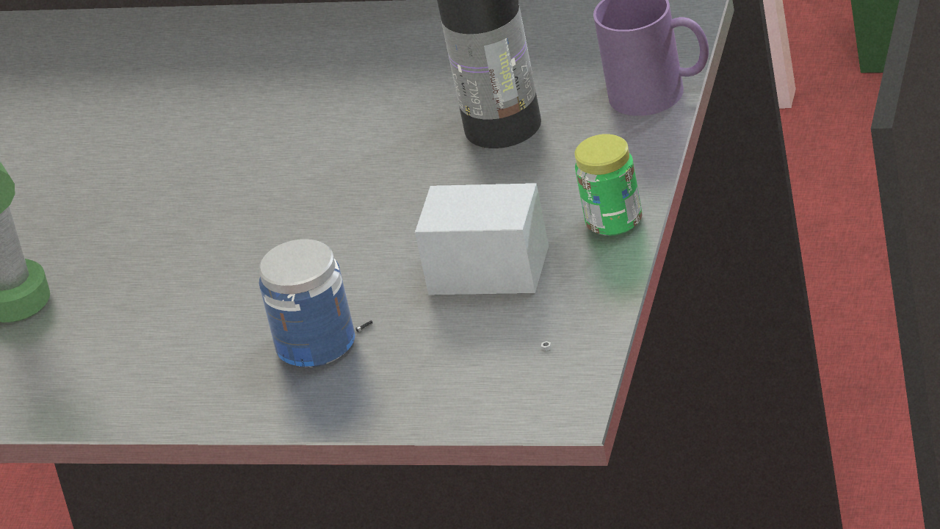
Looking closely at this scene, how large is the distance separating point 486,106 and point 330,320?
39.1 cm

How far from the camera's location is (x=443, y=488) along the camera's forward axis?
17.774 feet

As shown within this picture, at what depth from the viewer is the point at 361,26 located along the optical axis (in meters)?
4.793

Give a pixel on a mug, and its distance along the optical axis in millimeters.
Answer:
(643, 54), 4496 millimeters

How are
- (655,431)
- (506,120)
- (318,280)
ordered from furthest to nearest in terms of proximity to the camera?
(655,431)
(506,120)
(318,280)

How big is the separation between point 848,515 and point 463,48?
1194 millimetres

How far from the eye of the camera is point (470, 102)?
451.5 centimetres

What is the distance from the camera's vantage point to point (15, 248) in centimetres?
440.2

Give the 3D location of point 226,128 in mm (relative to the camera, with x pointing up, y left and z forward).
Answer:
(156, 281, 4666)

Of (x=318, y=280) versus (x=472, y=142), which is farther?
(x=472, y=142)

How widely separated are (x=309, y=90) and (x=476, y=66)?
0.297 m

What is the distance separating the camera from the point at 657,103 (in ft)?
14.882

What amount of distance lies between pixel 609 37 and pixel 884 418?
121.0cm

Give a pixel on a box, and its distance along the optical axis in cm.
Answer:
[482, 239], 427.9 cm

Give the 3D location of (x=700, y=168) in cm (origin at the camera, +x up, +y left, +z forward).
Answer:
(11.8, -28.4, 500.0)

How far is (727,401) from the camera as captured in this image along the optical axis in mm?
5221

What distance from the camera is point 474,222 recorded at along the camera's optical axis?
428.5cm

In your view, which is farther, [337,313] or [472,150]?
[472,150]

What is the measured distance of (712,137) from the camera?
4.967m
